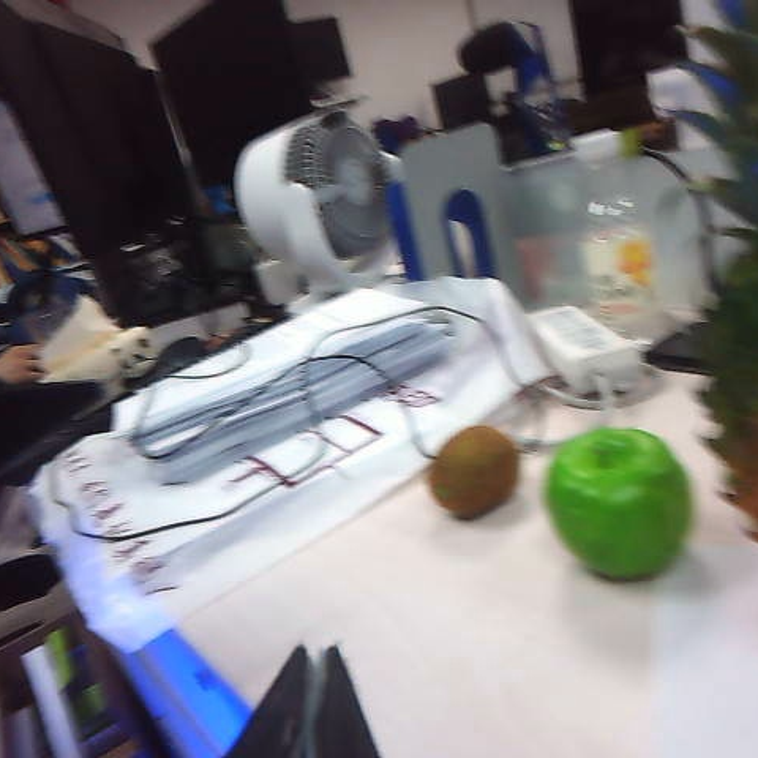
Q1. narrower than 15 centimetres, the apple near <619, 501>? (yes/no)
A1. Yes.

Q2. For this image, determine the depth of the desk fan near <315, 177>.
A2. About 95.8 centimetres.

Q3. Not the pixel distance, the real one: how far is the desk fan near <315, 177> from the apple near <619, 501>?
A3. About 70.9 centimetres.

